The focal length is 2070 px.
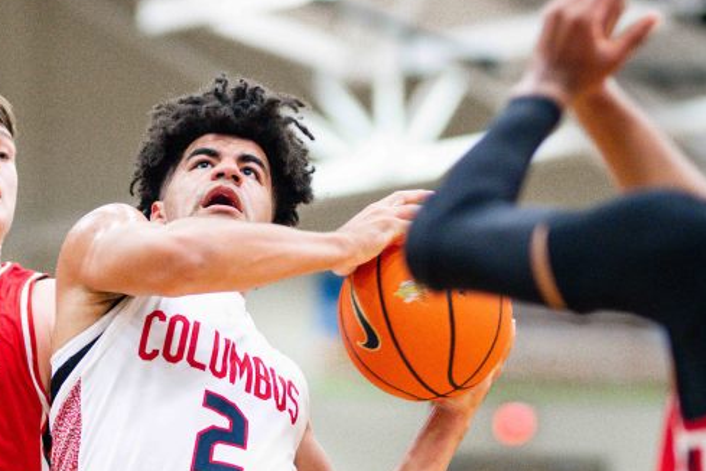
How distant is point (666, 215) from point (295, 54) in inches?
559

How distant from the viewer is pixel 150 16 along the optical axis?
1537cm

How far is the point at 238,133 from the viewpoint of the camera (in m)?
4.92

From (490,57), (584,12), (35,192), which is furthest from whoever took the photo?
(35,192)

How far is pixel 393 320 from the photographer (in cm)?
466

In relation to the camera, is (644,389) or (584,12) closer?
(584,12)

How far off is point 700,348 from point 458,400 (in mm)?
1948

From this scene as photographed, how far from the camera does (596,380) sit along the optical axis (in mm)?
24184

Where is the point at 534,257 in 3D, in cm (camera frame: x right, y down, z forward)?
(26, 3, 294)

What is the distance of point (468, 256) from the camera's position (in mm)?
3011

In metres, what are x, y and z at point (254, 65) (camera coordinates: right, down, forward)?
(-1.12, -1.93, 23.58)

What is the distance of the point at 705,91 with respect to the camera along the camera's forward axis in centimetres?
2408

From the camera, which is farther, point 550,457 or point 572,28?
point 550,457

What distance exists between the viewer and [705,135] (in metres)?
23.0

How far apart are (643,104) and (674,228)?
18.9m

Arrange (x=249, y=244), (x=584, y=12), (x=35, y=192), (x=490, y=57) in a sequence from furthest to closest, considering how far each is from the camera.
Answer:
1. (x=35, y=192)
2. (x=490, y=57)
3. (x=249, y=244)
4. (x=584, y=12)

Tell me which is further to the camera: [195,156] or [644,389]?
[644,389]

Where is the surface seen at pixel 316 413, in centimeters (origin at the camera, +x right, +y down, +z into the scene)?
(-42, 205, 2383)

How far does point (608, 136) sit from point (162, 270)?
122 cm

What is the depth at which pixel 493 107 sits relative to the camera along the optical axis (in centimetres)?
2335

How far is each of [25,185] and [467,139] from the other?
4.79 m

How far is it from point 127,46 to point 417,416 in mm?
5324

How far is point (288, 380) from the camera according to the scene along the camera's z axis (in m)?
4.65
